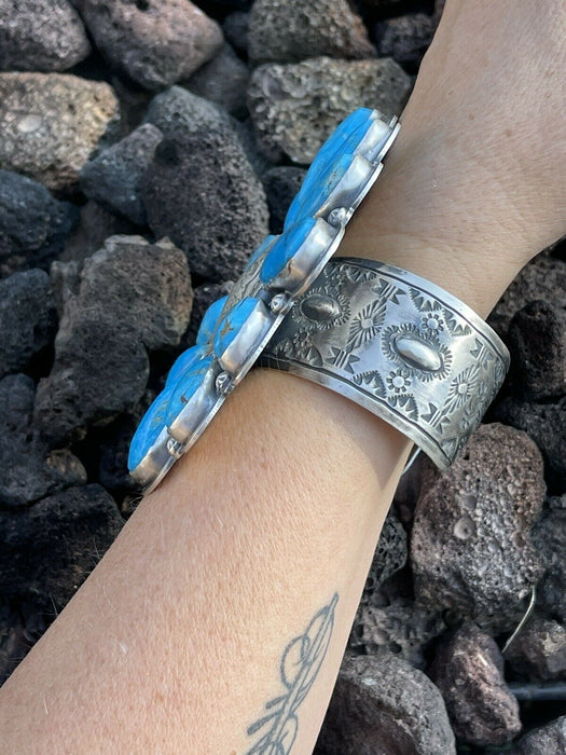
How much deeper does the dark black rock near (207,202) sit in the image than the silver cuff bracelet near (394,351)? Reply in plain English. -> The range offset of the dark black rock near (207,202) beyond the silver cuff bracelet near (394,351) is 107 mm.
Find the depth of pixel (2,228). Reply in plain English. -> Pixel (2,228) sits 402 mm from the camera.
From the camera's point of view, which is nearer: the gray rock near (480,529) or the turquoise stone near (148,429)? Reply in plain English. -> Between the gray rock near (480,529) and the turquoise stone near (148,429), the one more in the foreground is the turquoise stone.
